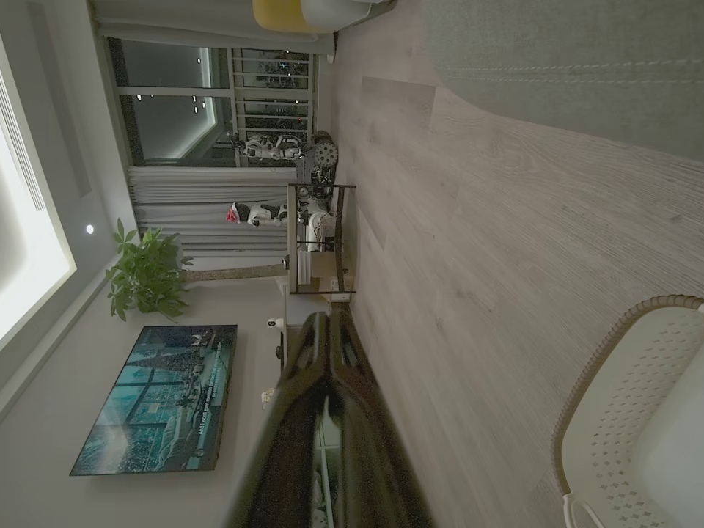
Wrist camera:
Prompt: Depth estimate for the plant seen at [147, 274], please. Give it in cm. Leave out the unit.
Response: 293

Prompt: How far do you reckon the wall screen seen at [158, 400] is from the surface at [92, 180] (cm)? Leave out the unit.
Response: 251

Prompt: Could you check which is nearer to the camera, the surface at [92, 180] or the wall screen seen at [158, 400]?
Response: wall screen seen at [158, 400]

